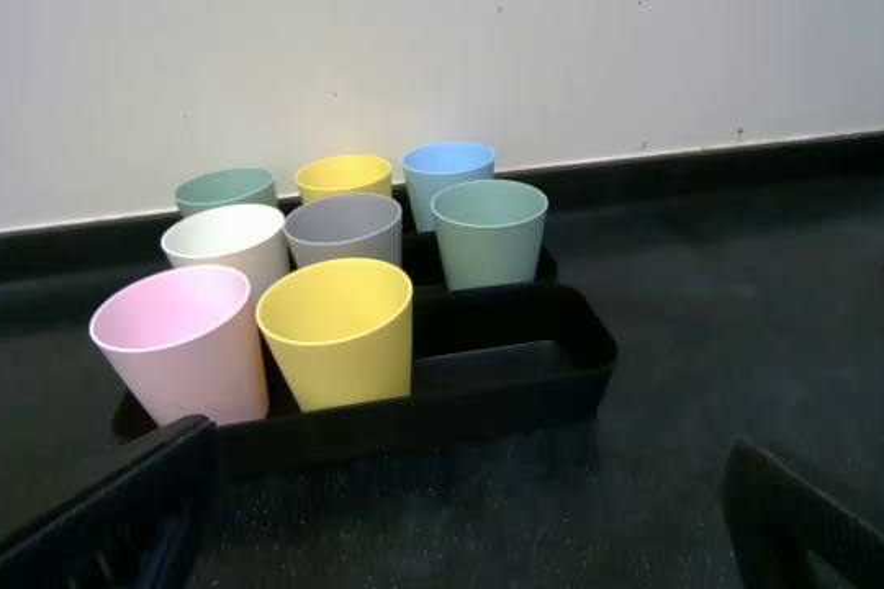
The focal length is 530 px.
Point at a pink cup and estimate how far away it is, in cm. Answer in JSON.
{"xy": [187, 367], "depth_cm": 24.0}
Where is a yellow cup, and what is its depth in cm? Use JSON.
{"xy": [333, 313], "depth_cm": 28.7}
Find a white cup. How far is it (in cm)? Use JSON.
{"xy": [249, 221], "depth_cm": 35.5}
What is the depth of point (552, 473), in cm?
26.7
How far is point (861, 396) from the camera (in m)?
0.300
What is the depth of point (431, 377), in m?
0.332
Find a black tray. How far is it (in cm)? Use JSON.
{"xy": [511, 342], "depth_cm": 35.1}
